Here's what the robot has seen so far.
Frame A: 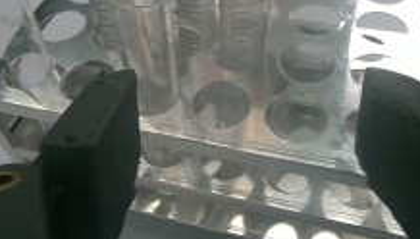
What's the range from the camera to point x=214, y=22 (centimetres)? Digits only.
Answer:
15.4
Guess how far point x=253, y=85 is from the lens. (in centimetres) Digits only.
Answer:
13.3
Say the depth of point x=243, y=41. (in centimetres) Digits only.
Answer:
12.9
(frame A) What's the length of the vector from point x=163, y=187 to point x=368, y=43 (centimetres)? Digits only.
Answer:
8.9
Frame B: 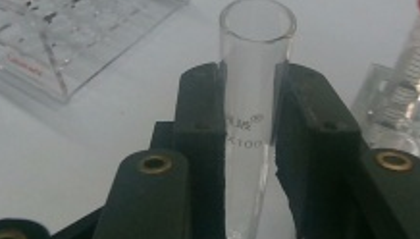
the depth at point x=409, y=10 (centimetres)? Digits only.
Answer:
36.5
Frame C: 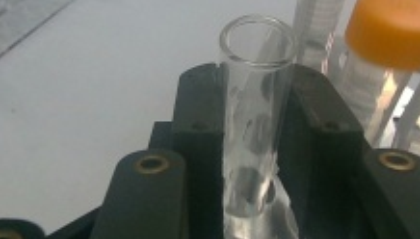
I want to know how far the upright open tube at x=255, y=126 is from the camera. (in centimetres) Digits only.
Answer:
9.1
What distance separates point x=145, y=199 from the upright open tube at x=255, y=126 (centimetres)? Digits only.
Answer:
3.3
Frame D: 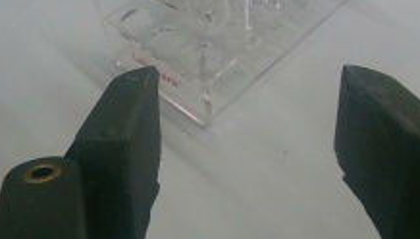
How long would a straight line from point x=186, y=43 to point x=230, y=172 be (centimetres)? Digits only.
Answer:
6.6
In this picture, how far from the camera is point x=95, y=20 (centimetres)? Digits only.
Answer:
28.2
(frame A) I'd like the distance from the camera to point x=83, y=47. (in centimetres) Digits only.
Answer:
15.1
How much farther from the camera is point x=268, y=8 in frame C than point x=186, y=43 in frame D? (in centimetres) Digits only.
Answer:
13.4
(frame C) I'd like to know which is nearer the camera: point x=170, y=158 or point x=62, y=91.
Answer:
point x=170, y=158
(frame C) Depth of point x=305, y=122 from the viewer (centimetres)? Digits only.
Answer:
8.2
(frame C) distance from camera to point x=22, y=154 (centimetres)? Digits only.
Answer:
23.0
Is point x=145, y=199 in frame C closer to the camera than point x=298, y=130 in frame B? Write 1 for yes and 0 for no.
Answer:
1
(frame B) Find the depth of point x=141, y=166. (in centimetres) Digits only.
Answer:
7.6
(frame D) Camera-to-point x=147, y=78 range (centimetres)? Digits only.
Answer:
10.2
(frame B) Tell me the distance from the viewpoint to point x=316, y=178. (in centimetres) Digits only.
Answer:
8.2
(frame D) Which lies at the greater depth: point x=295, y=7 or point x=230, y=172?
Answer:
point x=295, y=7
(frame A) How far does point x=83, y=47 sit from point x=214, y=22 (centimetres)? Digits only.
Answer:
4.8
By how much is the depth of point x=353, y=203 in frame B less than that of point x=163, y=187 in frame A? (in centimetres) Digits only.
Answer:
7.3
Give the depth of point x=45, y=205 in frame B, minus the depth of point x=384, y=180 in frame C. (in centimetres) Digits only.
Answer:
17.6
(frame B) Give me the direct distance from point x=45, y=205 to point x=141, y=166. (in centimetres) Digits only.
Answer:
19.4
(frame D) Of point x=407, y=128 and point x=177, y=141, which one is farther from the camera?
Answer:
point x=177, y=141
